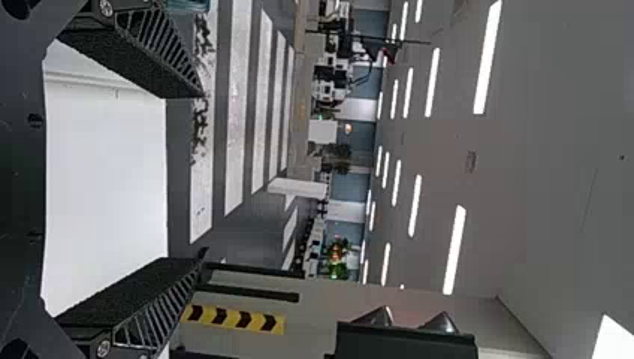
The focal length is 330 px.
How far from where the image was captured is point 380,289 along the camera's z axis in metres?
3.003

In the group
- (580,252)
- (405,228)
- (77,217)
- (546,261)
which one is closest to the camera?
(77,217)

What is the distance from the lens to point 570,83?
2337 mm

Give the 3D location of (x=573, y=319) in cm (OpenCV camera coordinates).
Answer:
(165.8, 91.6, 207.9)

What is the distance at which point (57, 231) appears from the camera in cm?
42.1

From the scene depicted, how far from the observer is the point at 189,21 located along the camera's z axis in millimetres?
2160

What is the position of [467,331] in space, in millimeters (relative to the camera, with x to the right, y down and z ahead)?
(1157, 1184, 2481)

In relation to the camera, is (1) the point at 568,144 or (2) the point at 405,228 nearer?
(1) the point at 568,144

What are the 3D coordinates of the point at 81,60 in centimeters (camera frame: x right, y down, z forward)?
(-33.2, -16.6, 45.2)

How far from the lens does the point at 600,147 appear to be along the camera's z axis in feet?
6.571

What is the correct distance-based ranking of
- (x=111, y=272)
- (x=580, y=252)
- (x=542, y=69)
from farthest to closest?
1. (x=542, y=69)
2. (x=580, y=252)
3. (x=111, y=272)

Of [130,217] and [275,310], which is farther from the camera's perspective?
[275,310]

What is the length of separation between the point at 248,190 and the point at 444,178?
2896 millimetres

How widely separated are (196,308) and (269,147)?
2857 mm

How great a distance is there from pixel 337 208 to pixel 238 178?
10051mm

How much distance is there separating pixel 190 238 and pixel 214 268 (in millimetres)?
433

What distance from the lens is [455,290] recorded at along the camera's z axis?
4.024 meters

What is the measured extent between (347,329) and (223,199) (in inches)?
74.97

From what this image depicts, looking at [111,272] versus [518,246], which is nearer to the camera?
[111,272]

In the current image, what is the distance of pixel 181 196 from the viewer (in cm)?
230.8

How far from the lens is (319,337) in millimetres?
2363

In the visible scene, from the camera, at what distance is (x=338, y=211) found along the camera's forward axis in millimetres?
13375

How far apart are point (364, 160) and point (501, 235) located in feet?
33.039
